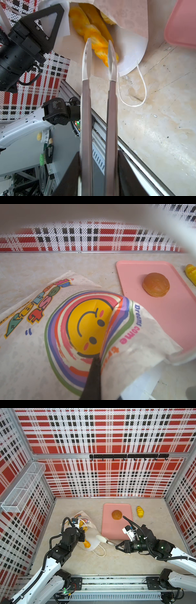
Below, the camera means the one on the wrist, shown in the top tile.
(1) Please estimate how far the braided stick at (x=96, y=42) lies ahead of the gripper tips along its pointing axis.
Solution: roughly 9.9 in
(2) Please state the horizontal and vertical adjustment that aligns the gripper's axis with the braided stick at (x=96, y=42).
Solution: 0.0 in right and 2.9 in up
